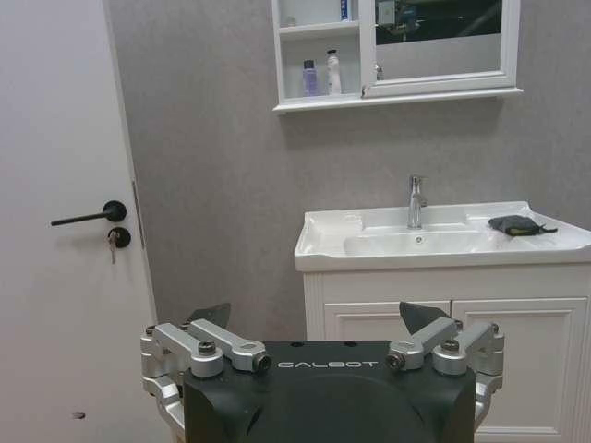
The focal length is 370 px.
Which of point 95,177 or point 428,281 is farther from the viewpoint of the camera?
point 428,281

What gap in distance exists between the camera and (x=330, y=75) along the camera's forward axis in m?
1.210

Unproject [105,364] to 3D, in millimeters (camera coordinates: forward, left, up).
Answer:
(934, 494, -357)

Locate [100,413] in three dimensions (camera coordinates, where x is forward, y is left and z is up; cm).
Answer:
(96.2, 52.4, -50.2)

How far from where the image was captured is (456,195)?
1.320 m

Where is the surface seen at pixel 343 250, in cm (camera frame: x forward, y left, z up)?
(110.2, -14.0, -7.4)

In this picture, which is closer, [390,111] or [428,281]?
[428,281]

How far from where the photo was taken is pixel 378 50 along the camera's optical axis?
115.5 centimetres

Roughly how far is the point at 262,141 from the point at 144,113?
0.463 meters

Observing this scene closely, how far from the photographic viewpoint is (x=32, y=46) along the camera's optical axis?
0.781 meters

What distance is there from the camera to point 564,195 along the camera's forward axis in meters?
1.284

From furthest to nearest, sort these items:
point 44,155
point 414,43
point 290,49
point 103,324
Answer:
point 290,49 > point 414,43 > point 103,324 > point 44,155

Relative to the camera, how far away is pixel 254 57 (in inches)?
50.44

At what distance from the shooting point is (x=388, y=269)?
931mm

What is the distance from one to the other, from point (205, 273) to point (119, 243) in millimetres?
639

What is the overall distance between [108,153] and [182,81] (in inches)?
24.04

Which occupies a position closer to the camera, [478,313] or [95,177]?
[95,177]

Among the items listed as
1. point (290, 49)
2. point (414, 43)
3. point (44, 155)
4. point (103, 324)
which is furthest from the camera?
point (290, 49)

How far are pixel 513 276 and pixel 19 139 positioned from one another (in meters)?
1.215

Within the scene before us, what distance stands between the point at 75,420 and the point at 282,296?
0.773 metres

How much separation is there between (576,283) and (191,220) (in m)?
1.247

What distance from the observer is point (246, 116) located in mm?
1329

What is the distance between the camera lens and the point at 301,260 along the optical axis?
94.8 centimetres
